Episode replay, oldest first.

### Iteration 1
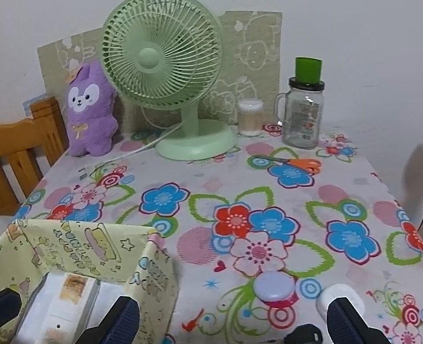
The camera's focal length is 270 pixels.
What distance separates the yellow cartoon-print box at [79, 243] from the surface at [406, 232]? 0.438 meters
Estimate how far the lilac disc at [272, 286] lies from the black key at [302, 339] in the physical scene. 0.068 meters

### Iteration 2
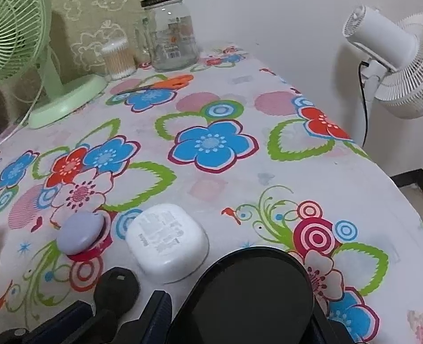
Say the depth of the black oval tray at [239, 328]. 0.091 meters
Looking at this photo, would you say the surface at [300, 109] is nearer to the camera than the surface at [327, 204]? nope
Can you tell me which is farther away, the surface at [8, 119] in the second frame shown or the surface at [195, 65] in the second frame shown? the surface at [8, 119] in the second frame shown
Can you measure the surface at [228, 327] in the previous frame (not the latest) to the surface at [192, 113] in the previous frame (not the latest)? 0.419 meters
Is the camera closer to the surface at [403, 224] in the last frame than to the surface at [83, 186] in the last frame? yep
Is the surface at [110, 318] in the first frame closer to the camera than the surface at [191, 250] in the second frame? yep
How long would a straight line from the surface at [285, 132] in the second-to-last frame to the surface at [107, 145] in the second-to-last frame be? 0.394 meters
